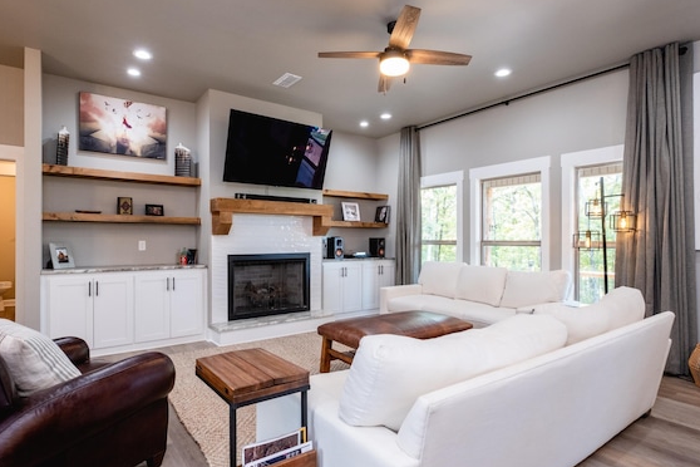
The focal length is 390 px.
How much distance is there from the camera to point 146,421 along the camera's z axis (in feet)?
6.11

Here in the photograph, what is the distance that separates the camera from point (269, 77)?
163 inches

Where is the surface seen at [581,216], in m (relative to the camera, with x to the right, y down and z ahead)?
(2.47, -0.18, 4.32)

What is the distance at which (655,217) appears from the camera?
11.9ft

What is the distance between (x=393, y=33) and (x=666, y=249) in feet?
9.80

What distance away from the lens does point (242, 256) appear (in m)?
4.66

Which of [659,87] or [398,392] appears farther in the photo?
[659,87]

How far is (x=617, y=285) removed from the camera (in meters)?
3.86

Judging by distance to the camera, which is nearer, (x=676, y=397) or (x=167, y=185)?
(x=676, y=397)

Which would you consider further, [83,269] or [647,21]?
[83,269]

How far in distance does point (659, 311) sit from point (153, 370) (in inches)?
161

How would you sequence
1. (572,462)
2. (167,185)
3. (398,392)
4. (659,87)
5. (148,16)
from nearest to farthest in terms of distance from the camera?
1. (398,392)
2. (572,462)
3. (148,16)
4. (659,87)
5. (167,185)

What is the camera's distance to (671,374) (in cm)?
354

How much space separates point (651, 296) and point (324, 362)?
2.96m

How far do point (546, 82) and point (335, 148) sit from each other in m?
2.99

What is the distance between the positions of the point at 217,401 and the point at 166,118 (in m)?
3.42

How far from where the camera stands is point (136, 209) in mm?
4503

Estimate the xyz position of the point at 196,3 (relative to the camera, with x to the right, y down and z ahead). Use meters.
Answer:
(-1.11, -1.65, 2.82)

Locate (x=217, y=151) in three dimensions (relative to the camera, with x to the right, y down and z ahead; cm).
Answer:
(-155, -96, 455)

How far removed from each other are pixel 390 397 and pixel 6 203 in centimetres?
652

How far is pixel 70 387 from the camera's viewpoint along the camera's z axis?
1.51 meters

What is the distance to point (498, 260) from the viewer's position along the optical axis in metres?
5.10

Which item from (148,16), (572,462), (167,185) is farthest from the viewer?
(167,185)
